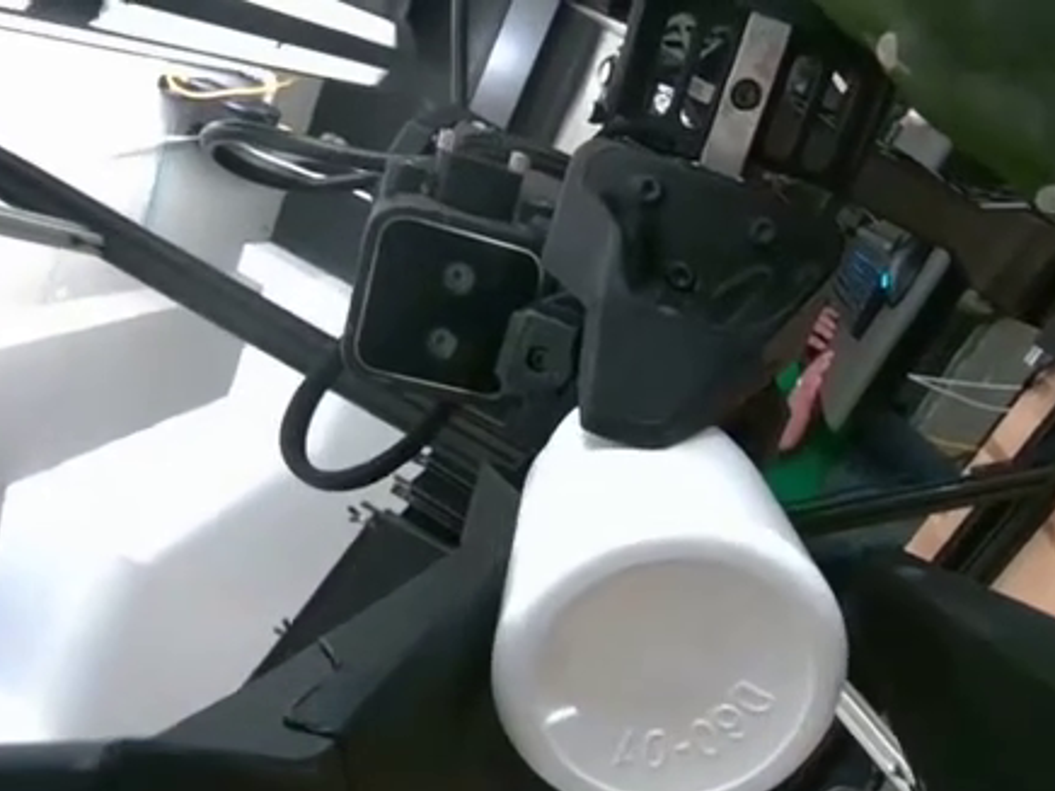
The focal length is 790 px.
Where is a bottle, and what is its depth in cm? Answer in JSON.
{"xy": [669, 632], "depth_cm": 9.1}
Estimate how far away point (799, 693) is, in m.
0.09
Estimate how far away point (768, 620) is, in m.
0.09
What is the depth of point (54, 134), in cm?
233.6
